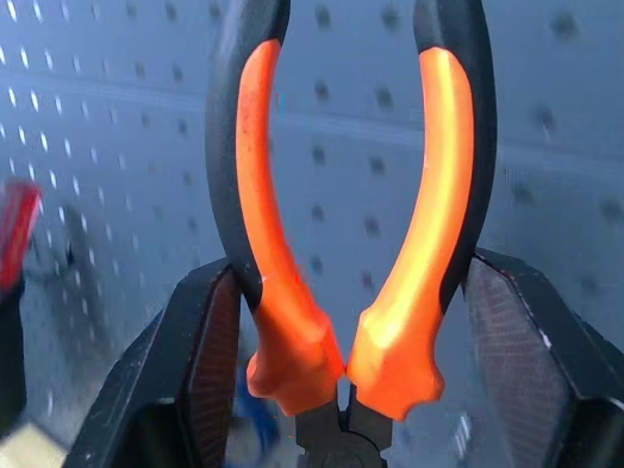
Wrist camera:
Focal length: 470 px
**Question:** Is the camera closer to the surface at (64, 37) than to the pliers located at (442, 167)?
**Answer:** No.

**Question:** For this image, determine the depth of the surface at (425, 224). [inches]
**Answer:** 3.4 in.

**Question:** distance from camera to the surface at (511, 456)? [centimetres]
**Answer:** 7.5 cm.

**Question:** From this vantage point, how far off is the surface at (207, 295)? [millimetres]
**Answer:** 80 mm.

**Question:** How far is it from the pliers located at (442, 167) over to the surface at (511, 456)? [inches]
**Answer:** 1.9 in.

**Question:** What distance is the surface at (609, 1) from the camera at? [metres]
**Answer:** 0.118 m.

